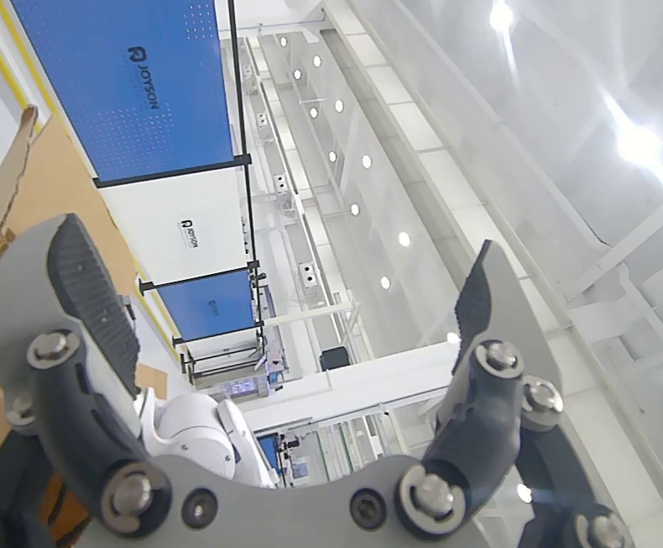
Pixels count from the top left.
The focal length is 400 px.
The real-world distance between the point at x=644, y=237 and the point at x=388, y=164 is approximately 155.0 inches.
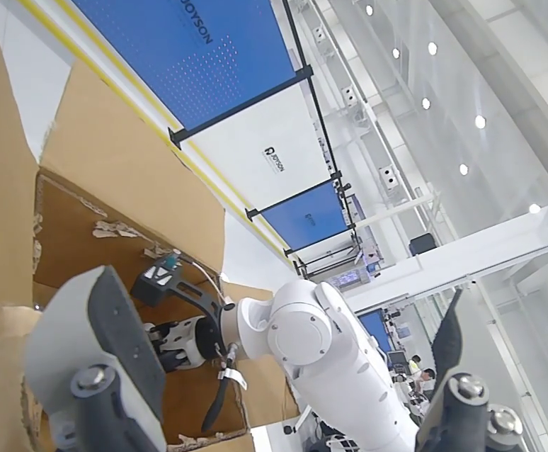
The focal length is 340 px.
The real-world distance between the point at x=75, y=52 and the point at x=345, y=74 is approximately 244.0 inches.
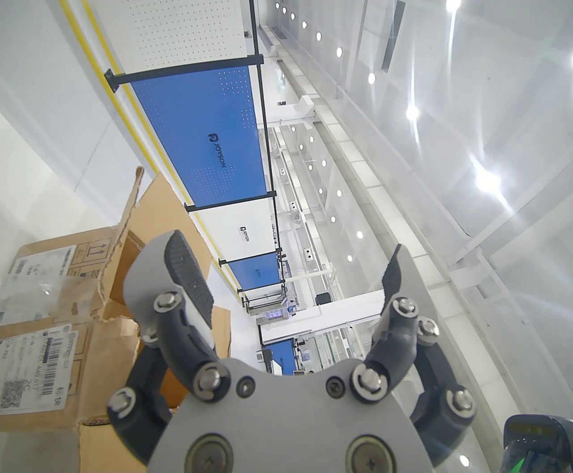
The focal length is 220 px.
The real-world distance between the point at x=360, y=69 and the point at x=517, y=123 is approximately 175.9 inches.
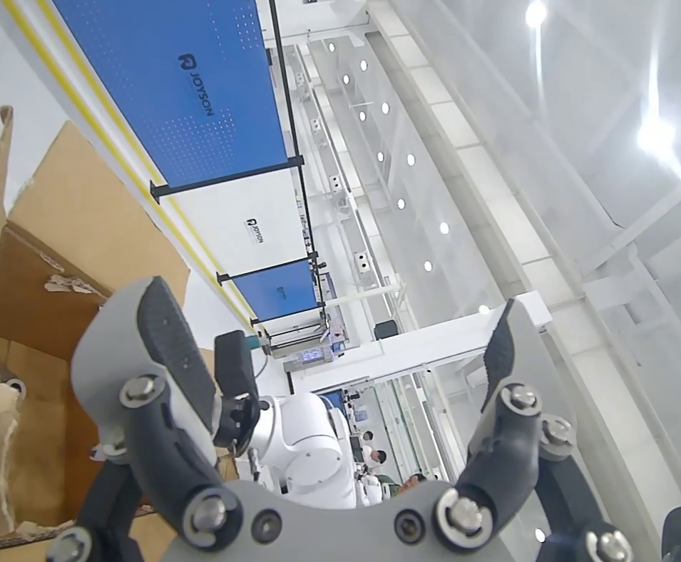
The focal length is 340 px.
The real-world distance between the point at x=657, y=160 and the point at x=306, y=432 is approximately 199.3 inches.
